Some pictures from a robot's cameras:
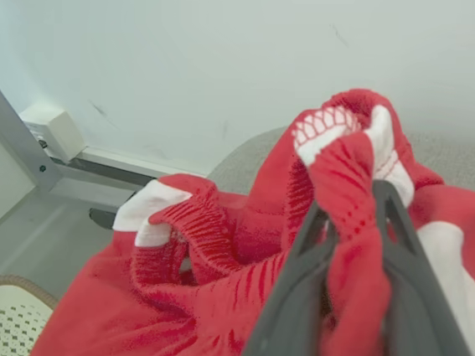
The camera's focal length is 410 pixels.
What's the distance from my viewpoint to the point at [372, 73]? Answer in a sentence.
That's 41.3 cm.

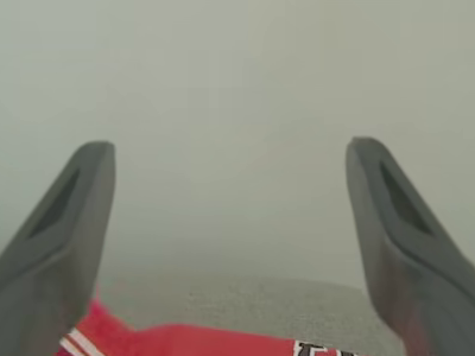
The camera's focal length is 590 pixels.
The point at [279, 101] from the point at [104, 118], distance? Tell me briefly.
Approximately 13.4 cm.

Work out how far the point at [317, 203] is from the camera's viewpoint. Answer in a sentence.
The point at [317, 203] sits about 49.1 cm away.

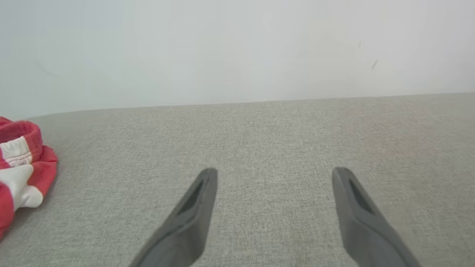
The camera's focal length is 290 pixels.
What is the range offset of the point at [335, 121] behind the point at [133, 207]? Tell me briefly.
By about 9.7 cm.

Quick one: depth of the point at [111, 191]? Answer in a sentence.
The depth is 22.6 cm.

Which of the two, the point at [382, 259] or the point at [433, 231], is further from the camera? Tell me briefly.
Farther: the point at [433, 231]

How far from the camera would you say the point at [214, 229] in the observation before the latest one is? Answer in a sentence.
It's roughly 49.2 cm from the lens.

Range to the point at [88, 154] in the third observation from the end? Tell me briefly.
Around 81.5 cm.

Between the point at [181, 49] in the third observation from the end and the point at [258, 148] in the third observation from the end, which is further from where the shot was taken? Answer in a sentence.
The more distant is the point at [181, 49] in the third observation from the end.

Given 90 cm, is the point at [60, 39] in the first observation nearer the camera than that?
yes

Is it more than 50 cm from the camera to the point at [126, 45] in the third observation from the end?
yes

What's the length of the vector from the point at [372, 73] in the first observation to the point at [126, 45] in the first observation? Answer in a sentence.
It comes to 34.1 cm.

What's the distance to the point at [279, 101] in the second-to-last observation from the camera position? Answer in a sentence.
The camera is 44.0 cm from the point at [279, 101] in the second-to-last observation.

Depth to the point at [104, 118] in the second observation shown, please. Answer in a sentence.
I'd estimate 43.1 cm.

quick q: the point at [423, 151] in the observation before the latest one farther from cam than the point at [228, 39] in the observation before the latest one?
yes

